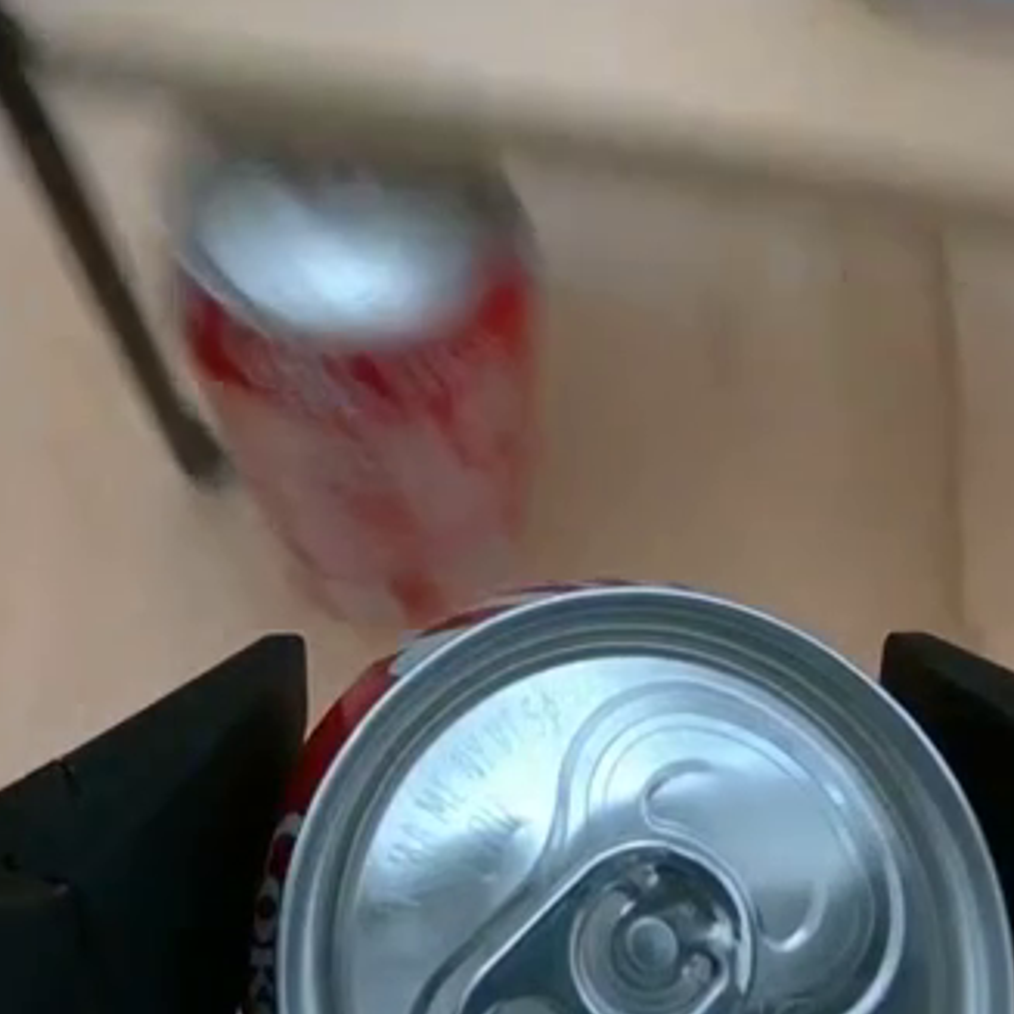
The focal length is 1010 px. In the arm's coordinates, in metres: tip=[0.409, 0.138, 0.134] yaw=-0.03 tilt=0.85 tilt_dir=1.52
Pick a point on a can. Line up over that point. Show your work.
Can: pixel (627, 845)
Going straight down, the gripper lands at: (607, 668)
Error right in the image ≈ -0.003 m
Error up in the image ≈ -0.023 m
Image right, in the arm's axes = (cos(yaw), sin(yaw)) = (cos(-0.03), sin(-0.03)) = (1.000, -0.030)
Image up, in the arm's axes = (-sin(yaw), cos(yaw)) = (0.030, 1.000)
Move = error right × image right + error up × image up = -0.003 × (1.000, -0.030) + (-0.023) × (0.030, 1.000) = (-0.004, -0.023) m
Target = tip + move = (0.409, 0.138) + (-0.004, -0.023) = (0.405, 0.115) m
Length of the move = √((-0.004)² + (-0.023)²) = 0.023 m
Lined up already (within 0.02 m)? 0.023 ≥ 0.02, so no
